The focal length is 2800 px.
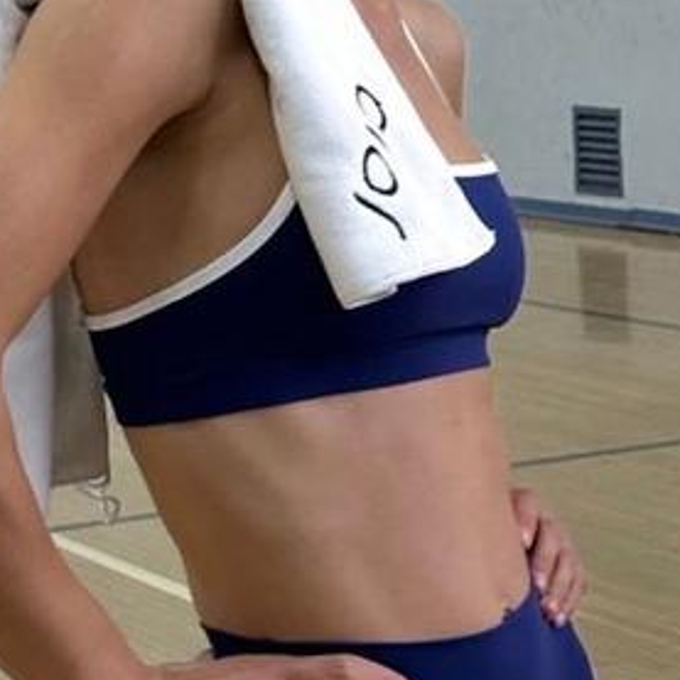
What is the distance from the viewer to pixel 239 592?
141 cm

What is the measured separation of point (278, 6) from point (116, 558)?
3596 millimetres

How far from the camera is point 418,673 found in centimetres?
141

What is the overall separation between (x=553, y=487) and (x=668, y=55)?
12.7 ft

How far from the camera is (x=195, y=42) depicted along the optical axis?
133 cm

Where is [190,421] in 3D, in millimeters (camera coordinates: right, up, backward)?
(-74, -40, -1378)

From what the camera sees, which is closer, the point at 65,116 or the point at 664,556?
the point at 65,116

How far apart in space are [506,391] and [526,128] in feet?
11.3

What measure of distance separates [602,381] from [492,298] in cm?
495

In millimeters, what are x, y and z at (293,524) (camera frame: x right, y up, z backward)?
(-23, -90, -1383)

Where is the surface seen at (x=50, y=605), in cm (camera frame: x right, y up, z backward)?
(-14, -12, -131)

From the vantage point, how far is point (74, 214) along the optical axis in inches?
50.8

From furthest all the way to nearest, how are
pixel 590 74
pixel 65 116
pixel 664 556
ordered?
pixel 590 74
pixel 664 556
pixel 65 116

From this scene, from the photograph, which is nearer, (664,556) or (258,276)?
(258,276)

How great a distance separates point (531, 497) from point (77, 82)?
1.51 ft

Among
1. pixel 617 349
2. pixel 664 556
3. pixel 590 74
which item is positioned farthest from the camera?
pixel 590 74

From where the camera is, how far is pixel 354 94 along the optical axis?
4.45 ft

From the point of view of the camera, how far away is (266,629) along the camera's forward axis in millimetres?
1406

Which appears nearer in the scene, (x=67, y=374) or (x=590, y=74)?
(x=67, y=374)

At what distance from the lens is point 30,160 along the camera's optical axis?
1.28m

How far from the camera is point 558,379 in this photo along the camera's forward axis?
21.1 ft

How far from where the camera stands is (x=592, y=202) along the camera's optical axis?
938 centimetres
